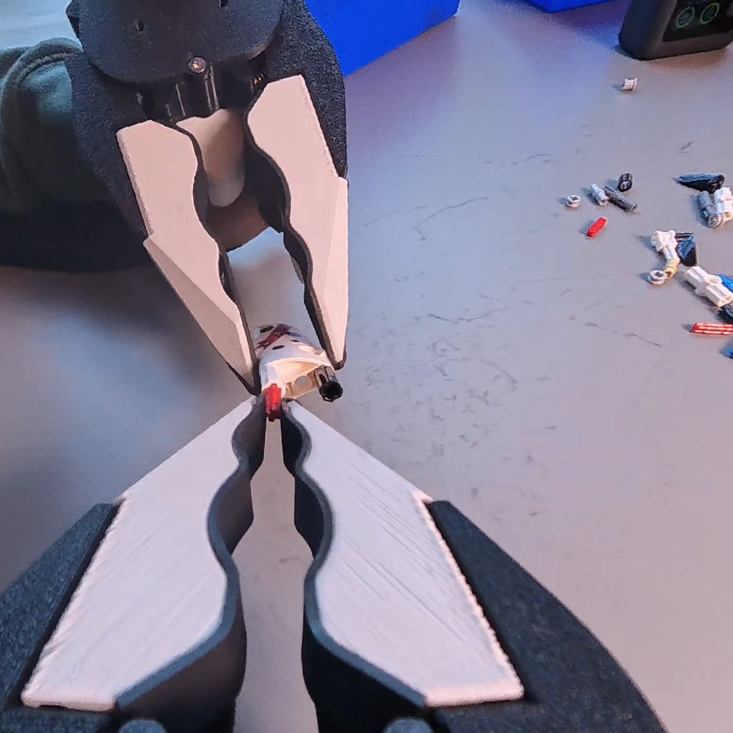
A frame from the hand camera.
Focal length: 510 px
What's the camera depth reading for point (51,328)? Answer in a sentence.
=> I'd estimate 0.27 m.
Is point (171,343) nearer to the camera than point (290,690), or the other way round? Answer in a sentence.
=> It's point (290,690).
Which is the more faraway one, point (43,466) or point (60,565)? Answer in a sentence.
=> Point (43,466) is further.
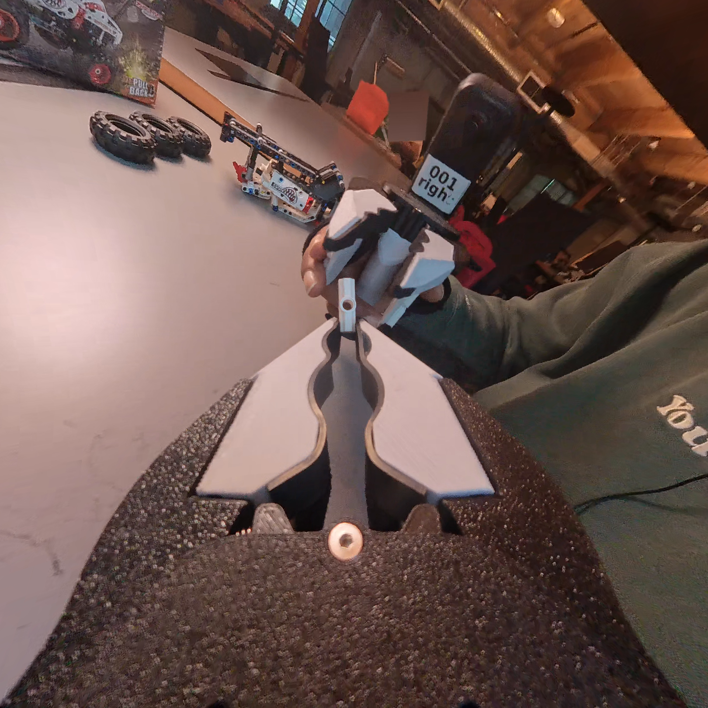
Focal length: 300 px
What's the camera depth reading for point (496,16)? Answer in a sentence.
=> I'd estimate 4.64 m.
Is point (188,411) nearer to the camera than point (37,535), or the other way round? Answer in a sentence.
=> It's point (37,535).
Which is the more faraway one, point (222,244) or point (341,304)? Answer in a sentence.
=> Point (222,244) is further.
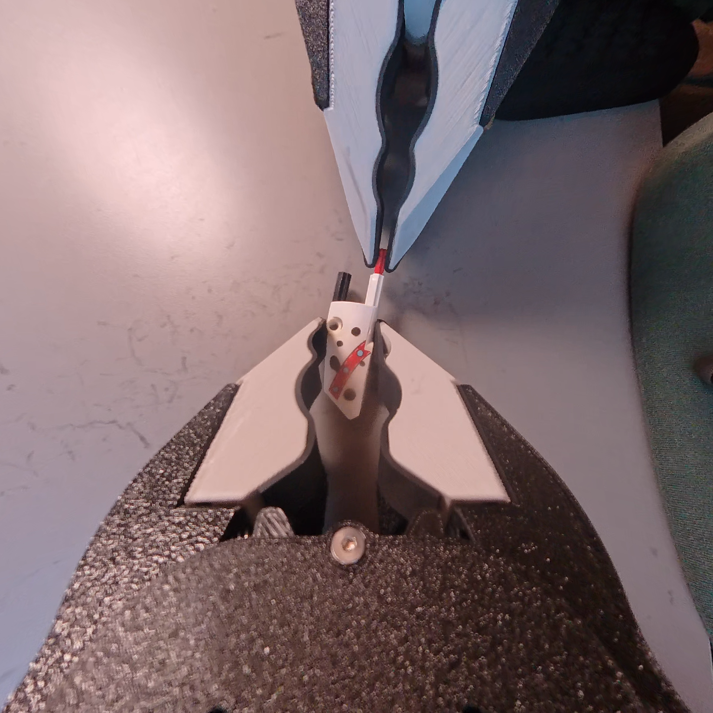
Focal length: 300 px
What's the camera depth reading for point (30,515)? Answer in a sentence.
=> I'd estimate 0.13 m.
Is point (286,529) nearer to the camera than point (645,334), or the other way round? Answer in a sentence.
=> It's point (286,529).
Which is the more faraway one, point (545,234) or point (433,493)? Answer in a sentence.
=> Point (545,234) is further.
